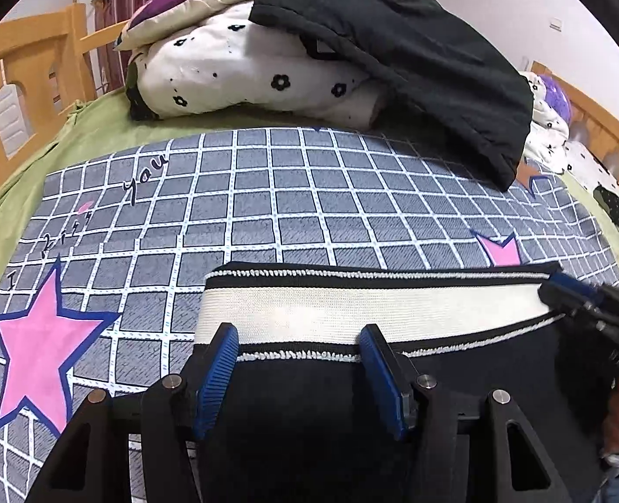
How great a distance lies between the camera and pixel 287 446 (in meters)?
0.089

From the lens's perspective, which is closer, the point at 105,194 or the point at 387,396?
the point at 387,396

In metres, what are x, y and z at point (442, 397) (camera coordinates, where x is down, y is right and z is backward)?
(0.043, 0.040, -0.064)

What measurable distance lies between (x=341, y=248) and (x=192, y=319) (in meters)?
0.133

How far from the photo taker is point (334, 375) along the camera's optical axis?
107 millimetres

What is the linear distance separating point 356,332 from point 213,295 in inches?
2.70

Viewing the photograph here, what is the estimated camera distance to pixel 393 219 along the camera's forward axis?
0.261 meters

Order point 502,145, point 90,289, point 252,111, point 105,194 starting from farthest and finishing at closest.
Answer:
point 252,111
point 502,145
point 105,194
point 90,289

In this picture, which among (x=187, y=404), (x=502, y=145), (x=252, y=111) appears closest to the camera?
(x=187, y=404)

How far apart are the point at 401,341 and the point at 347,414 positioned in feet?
0.139

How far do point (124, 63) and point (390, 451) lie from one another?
2252 mm

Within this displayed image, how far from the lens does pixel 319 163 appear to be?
0.308 meters

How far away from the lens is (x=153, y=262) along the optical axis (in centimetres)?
19.8

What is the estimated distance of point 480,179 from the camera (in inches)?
13.65

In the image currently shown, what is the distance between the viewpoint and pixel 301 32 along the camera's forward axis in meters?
0.251

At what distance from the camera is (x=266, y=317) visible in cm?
11.6

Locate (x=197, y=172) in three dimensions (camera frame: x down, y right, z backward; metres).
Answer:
(-0.091, -0.128, -0.281)

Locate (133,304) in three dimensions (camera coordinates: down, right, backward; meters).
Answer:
(0.039, -0.134, -0.170)

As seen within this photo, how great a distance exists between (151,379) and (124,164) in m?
0.269

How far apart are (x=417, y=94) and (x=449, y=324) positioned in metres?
0.298

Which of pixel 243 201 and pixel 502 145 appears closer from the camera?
pixel 243 201

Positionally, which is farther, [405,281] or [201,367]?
[405,281]

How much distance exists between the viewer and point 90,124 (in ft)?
1.405
